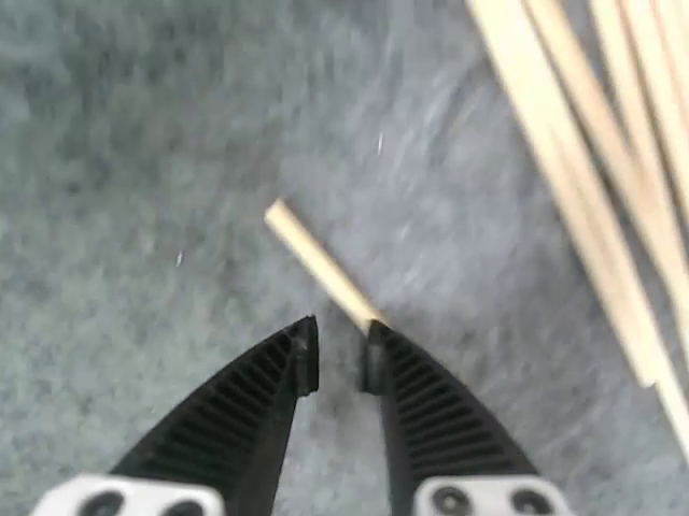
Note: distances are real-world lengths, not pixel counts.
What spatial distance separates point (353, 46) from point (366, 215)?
0.135 ft

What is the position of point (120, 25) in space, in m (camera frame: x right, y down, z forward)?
(-0.053, -0.053, 0.109)

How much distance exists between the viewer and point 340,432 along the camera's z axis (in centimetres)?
14.6

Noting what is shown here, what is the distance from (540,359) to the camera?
146mm

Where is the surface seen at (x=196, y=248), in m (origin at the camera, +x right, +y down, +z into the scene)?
(-0.041, -0.003, 0.126)

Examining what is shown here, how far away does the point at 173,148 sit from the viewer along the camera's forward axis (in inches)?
4.66

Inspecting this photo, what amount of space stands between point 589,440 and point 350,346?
8.6 cm

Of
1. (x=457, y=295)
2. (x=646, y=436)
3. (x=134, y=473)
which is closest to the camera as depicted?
(x=134, y=473)

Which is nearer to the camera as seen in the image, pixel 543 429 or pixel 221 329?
pixel 221 329

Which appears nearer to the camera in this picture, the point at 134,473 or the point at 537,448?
the point at 134,473

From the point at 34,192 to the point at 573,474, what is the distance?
17.8 cm

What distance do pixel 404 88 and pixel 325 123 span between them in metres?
0.02

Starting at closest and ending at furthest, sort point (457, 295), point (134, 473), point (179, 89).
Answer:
point (134, 473) < point (179, 89) < point (457, 295)

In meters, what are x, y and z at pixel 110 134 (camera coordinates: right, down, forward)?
(-0.058, -0.030, 0.116)

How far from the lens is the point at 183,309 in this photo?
130 mm

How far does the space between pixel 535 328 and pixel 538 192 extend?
40 mm

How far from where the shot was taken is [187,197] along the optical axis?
0.401 feet

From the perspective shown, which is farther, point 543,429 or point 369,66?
point 543,429

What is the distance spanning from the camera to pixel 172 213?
123 millimetres

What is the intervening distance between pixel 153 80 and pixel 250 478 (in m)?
0.09

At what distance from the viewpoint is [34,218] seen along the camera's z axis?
12.0cm

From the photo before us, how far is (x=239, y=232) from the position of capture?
0.13 m

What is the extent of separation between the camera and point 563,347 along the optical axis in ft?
0.48
